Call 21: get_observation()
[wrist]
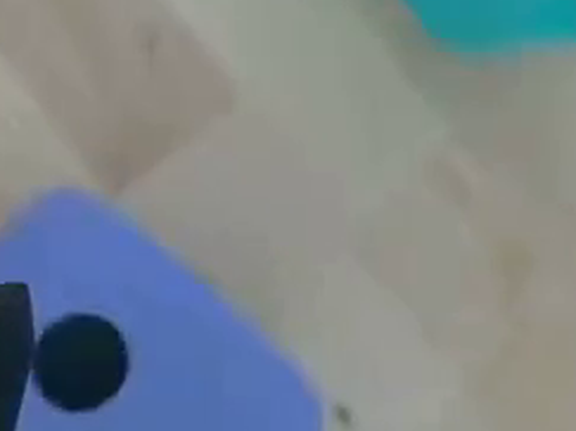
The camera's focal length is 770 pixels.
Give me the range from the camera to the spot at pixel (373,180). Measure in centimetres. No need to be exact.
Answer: 24 centimeters.
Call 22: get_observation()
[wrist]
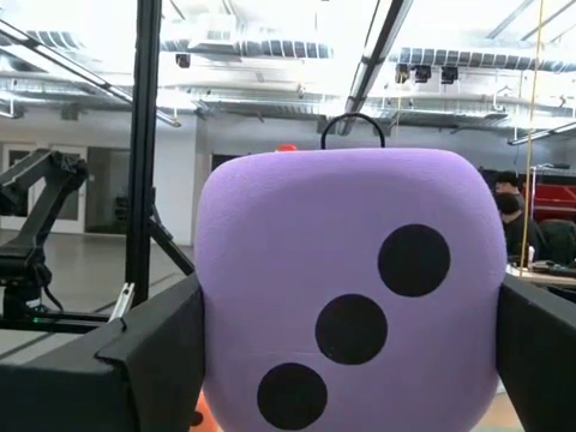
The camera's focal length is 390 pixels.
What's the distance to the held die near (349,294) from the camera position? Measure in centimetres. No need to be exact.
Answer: 9 centimeters.
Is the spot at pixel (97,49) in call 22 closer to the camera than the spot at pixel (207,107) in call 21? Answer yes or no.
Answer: No.
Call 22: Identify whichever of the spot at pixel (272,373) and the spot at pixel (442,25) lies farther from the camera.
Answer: The spot at pixel (442,25).
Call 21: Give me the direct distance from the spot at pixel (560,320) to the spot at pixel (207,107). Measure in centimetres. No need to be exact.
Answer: 13 centimeters.
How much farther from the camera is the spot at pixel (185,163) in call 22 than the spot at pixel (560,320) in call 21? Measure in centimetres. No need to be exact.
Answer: 513 centimeters.
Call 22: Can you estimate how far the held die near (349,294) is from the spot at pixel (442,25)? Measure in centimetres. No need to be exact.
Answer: 430 centimeters.
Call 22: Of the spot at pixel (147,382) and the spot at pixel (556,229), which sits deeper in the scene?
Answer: The spot at pixel (556,229).
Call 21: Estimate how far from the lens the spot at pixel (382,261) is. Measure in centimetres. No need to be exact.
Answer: 24 centimeters.
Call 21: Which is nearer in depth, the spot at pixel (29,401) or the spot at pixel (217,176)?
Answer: The spot at pixel (29,401).
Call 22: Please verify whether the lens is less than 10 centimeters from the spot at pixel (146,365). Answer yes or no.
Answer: Yes.
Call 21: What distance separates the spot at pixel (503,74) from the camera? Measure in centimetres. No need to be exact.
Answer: 26 centimeters.
